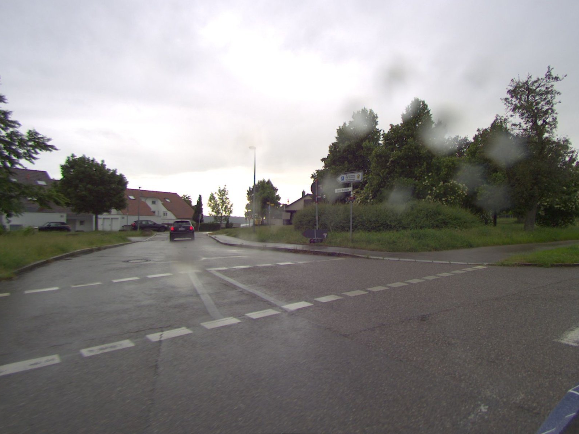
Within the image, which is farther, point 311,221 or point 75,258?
point 311,221

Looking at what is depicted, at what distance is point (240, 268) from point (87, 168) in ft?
104

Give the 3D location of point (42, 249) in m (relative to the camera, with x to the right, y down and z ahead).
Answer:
(-6.96, 0.87, 10.21)

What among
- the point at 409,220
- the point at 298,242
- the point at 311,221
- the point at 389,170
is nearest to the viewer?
the point at 298,242

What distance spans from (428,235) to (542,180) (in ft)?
34.4

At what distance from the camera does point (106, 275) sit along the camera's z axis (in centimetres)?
754

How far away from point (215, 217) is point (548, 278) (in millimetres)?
69733

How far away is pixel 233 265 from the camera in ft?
29.4

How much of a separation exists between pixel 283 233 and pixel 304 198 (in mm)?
51555

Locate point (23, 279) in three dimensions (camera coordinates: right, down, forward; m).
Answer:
(-6.02, 1.36, 8.21)

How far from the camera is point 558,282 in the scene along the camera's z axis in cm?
785

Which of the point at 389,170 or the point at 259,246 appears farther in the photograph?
the point at 389,170

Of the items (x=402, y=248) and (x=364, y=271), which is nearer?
(x=364, y=271)

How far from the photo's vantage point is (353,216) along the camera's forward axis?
18280 mm

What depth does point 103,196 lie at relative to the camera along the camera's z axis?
1452 inches

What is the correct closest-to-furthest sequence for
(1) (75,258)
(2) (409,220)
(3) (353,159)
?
(1) (75,258)
(2) (409,220)
(3) (353,159)

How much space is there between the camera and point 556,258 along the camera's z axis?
35.6 feet

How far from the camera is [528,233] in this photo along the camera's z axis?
1781cm

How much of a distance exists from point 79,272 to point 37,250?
323cm

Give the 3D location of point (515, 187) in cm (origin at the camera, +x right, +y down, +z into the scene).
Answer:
(1307, -165, 2065)

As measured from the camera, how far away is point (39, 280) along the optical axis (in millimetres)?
6991

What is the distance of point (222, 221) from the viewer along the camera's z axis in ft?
244

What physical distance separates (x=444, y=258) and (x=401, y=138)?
16.6 m
